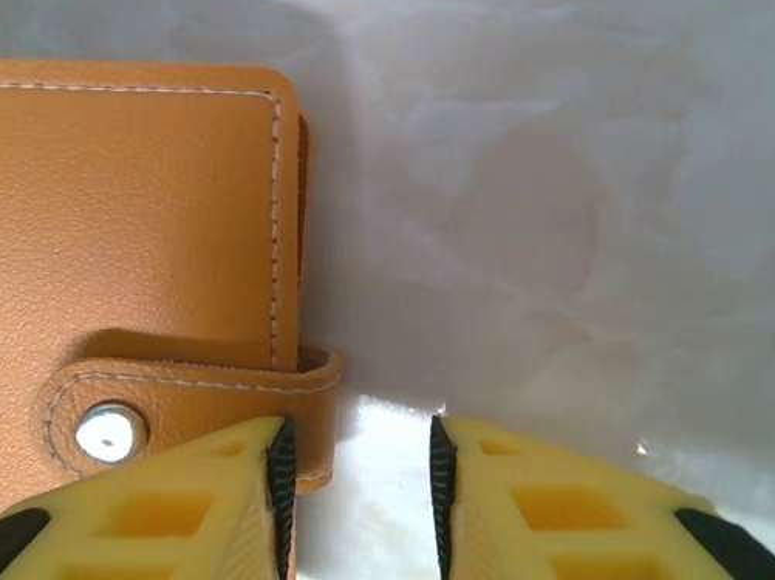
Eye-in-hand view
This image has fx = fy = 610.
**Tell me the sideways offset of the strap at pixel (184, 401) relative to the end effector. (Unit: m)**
0.027 m to the left.

